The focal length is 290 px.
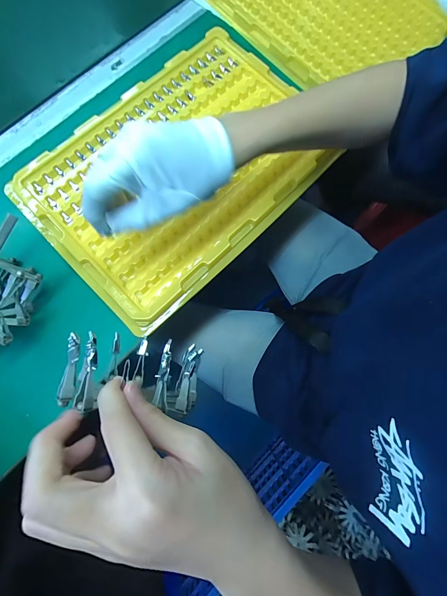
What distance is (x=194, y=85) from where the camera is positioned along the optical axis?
38.6 centimetres

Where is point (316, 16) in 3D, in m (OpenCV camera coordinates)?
(0.140, -0.426, 0.428)

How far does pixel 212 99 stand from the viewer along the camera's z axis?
38.6cm

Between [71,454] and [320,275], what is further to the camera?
[320,275]

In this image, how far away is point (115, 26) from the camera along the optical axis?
3.367 ft

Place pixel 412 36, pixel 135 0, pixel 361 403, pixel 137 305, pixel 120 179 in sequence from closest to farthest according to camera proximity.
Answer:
pixel 120 179 < pixel 361 403 < pixel 137 305 < pixel 412 36 < pixel 135 0

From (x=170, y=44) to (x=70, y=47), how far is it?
1049 mm

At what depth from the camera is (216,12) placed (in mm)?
424

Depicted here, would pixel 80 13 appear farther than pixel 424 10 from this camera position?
Yes

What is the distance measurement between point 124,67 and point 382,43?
38.2 cm

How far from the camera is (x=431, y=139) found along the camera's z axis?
0.267 metres

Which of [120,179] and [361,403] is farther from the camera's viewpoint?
[361,403]

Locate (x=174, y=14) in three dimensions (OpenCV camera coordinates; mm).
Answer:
(-74, -425, 420)

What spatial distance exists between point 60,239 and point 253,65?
0.346m

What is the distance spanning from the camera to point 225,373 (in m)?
0.538

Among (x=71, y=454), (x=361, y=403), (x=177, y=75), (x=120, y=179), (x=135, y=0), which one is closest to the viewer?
(x=71, y=454)

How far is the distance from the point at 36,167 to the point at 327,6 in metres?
0.486

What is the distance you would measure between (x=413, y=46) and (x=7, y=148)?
23.39 inches

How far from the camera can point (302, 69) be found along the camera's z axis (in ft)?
1.352

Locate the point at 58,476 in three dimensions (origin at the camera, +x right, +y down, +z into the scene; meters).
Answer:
(-0.080, 0.086, 0.145)

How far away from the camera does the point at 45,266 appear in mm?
348

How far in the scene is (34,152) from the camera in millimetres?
381

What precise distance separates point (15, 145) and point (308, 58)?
0.428m
